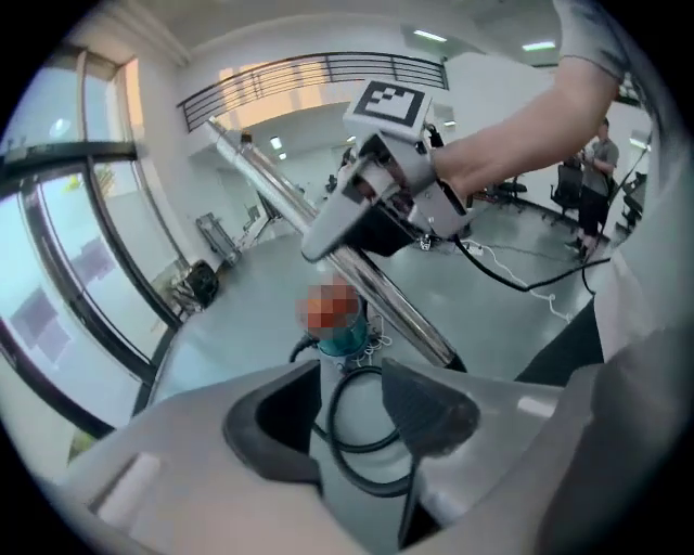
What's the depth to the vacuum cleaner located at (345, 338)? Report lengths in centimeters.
roughly 79.6 cm
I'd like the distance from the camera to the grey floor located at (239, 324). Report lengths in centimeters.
roughly 145.6 cm
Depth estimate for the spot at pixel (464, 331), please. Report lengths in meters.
roughly 0.894 m
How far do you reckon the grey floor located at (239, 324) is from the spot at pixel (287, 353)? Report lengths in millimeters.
roughly 791 mm
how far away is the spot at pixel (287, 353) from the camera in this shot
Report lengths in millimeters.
roughly 1077 mm
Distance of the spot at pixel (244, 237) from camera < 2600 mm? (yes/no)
no
